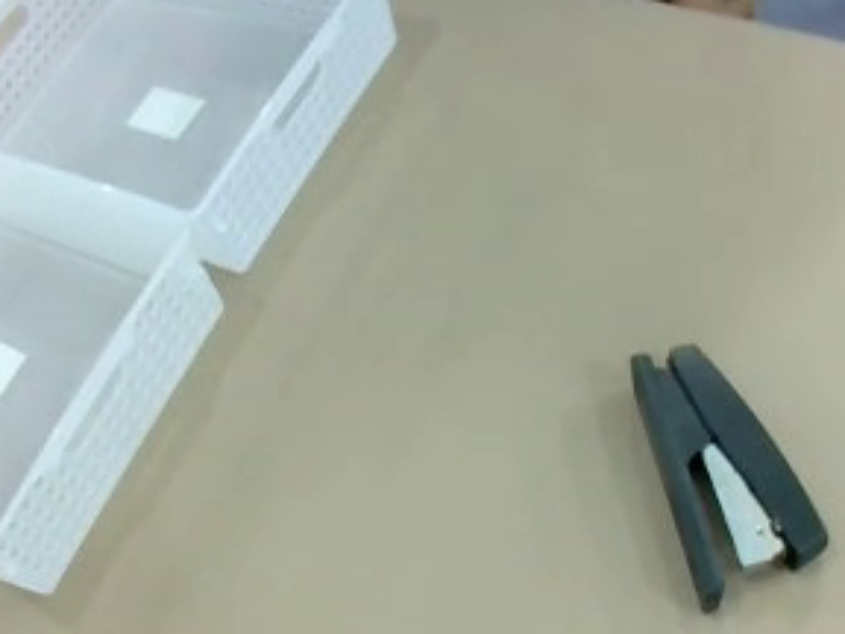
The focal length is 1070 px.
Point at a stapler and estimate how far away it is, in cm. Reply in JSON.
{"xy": [702, 430], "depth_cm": 46.8}
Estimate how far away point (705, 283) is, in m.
0.53
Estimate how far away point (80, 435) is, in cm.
52.0
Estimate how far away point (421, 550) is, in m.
0.51
